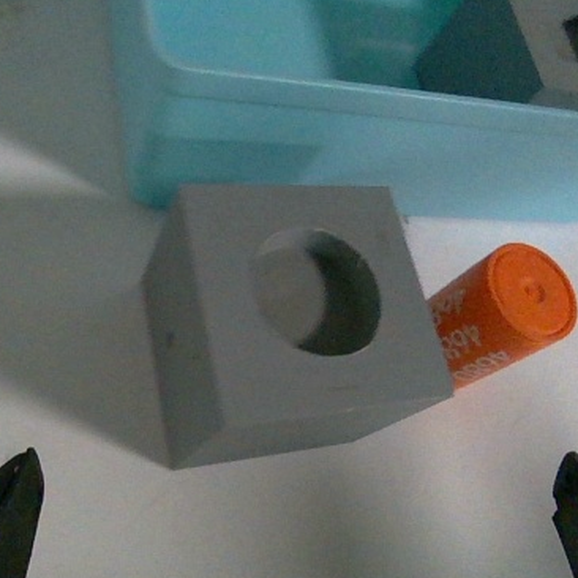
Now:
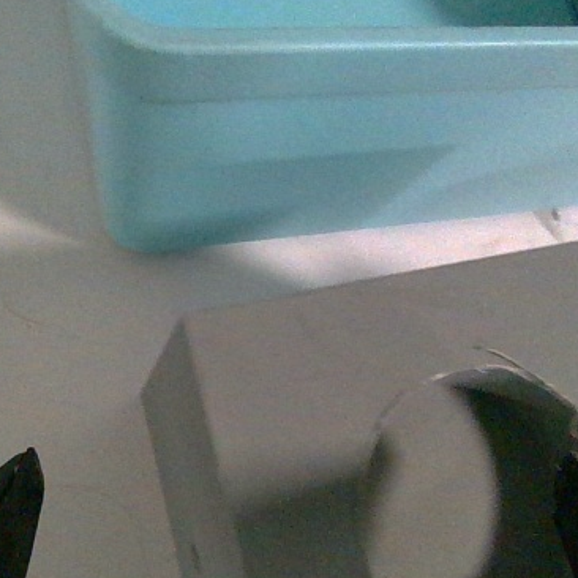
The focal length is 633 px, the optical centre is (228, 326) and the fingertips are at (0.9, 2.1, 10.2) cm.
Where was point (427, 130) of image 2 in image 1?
[309, 133]
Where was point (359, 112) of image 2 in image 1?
[276, 117]
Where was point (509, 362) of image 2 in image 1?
[330, 230]
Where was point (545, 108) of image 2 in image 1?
[376, 128]
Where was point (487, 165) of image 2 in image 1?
[344, 162]
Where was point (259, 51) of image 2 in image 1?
[229, 76]
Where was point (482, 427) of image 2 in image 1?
[321, 273]
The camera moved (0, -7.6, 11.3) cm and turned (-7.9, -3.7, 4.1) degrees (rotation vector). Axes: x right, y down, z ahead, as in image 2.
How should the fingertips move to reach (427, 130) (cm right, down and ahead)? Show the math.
In image 1: (309, 133)
Lens distortion: small
Corrected for the turn = (309, 133) rotated by (7.9, 3.7, -4.1) degrees = (338, 23)
Disparity in y = 23 - 130 = -107 px
Pixels from centre = 23 - 326 = -303 px
Depth = (focal length * move down - pixels from centre * move ahead) / disparity = (633 * (-7.6) - (-303) * 11.3) / (-107) = (-4810.8 - (-3423.9)) / (-107) = -1386.9 / (-107) = 13.0 cm
Right of the camera = (x - centre x) * depth / focal length = (427 - 228) * 13.0 / 633 = 4.1 cm
Down from the camera = (y - centre y) * depth / focal length = (130 - 326) * 13.0 / 633 = -4.0 cm
Offset = (right, down, depth) - fingertips = (4.1, -4.0, 13.0) - (0.9, 2.1, 10.2) = (3.2, -6.1, 2.8) cm
Would closing now pinch that exact spot? no
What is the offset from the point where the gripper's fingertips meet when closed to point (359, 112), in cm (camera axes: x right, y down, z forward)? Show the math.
In image 1: (276, 117)
Lens distortion: small
Corrected for the turn = (276, 117) rotated by (7.9, 3.7, -4.1) degrees = (302, 9)
Disparity in y = 9 - 112 = -103 px
Pixels from centre = 9 - 326 = -317 px
Depth = (focal length * move down - pixels from centre * move ahead) / disparity = (633 * (-7.6) - (-317) * 11.3) / (-103) = (-4810.8 - (-3582.1)) / (-103) = -1228.7 / (-103) = 11.9 cm
Right of the camera = (x - centre x) * depth / focal length = (359 - 228) * 11.9 / 633 = 2.5 cm
Down from the camera = (y - centre y) * depth / focal length = (112 - 326) * 11.9 / 633 = -4.0 cm
Offset = (right, down, depth) - fingertips = (2.5, -4.0, 11.9) - (0.9, 2.1, 10.2) = (1.6, -6.1, 1.7) cm
Would closing now pinch that exact spot? no
